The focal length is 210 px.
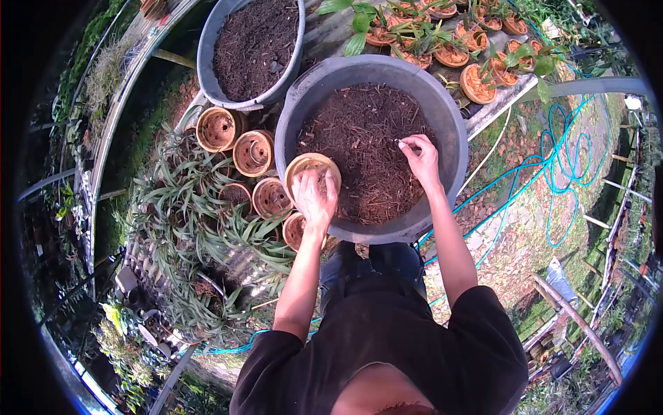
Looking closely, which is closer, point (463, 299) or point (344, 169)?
point (463, 299)

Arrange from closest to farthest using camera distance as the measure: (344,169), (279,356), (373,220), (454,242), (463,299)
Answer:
(279,356), (463,299), (454,242), (344,169), (373,220)

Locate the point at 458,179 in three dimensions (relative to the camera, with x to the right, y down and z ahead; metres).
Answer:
(0.322, -0.092, 0.533)

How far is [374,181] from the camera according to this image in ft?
1.914

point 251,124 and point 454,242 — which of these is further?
point 251,124

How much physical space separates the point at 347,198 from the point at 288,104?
31.7cm

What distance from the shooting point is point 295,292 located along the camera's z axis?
42.5 cm

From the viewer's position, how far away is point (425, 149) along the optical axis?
44.5 cm

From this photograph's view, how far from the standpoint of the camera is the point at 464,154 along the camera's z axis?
516mm

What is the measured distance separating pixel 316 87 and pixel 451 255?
55.0 centimetres

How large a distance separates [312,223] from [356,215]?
8.20 inches

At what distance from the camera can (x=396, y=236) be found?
0.586 m

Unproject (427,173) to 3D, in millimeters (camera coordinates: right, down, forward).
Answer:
(184, -86, 436)

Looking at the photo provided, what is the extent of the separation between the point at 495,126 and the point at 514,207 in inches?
25.77

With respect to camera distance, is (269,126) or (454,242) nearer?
(454,242)

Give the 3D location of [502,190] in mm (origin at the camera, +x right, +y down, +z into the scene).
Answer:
(1194, -164, 1265)

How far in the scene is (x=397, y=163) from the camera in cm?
56.4

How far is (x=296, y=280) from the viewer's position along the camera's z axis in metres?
0.442

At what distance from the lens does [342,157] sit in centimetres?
57.1

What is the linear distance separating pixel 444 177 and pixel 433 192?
195mm

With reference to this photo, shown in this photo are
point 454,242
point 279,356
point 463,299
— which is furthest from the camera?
point 454,242

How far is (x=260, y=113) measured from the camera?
71.1cm

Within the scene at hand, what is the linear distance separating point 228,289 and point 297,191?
0.779m
